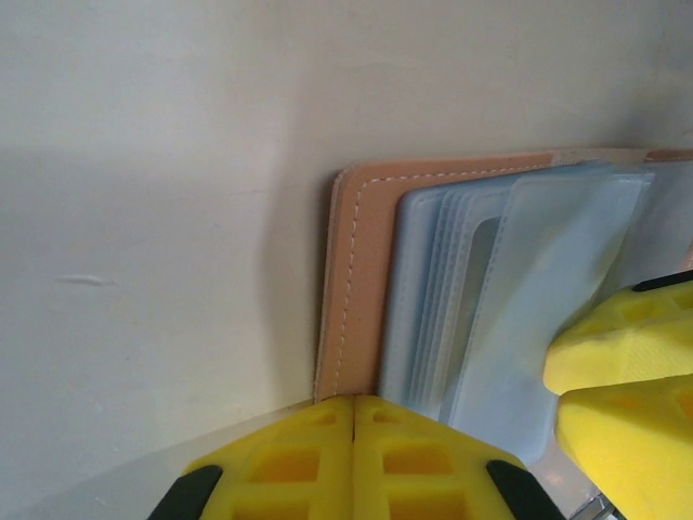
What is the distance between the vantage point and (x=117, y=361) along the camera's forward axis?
6.2 cm

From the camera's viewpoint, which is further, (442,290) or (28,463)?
(442,290)

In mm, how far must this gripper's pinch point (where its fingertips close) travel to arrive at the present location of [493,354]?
37

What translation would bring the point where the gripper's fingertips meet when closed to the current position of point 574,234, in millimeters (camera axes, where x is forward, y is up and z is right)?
(9, 41, 53)

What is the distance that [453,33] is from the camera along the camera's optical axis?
0.241 feet

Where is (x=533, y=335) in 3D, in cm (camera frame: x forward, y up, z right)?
(11.1, -2.0, 4.9)

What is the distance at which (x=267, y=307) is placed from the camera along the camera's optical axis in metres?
0.073

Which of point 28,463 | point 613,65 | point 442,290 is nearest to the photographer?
point 28,463

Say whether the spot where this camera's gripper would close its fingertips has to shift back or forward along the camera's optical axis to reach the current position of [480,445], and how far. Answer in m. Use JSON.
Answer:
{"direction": "back", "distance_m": 0.025}

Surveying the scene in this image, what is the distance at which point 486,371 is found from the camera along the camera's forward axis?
0.338 feet

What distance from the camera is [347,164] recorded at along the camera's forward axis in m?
0.071

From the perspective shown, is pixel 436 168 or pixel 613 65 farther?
pixel 613 65

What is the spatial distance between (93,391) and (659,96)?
0.512 ft

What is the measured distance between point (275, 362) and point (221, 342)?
0.48 inches

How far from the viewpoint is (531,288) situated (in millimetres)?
100

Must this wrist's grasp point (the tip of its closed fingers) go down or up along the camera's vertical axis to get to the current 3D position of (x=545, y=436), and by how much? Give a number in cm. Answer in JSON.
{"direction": "down", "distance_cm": 2.5}

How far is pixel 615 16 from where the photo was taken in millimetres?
97

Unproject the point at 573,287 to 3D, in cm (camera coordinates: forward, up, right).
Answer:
(11.5, -0.8, 6.2)

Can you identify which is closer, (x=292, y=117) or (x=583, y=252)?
(x=292, y=117)

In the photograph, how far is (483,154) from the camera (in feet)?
0.293

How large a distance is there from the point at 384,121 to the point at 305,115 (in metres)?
0.015

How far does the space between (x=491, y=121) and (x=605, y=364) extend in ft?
0.250

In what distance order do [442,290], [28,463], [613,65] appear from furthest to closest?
[613,65]
[442,290]
[28,463]

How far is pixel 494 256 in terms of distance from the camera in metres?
0.085

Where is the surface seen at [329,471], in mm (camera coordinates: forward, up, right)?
(62, -31, -3)

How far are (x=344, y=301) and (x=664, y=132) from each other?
0.124 m

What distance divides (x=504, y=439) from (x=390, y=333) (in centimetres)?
7.0
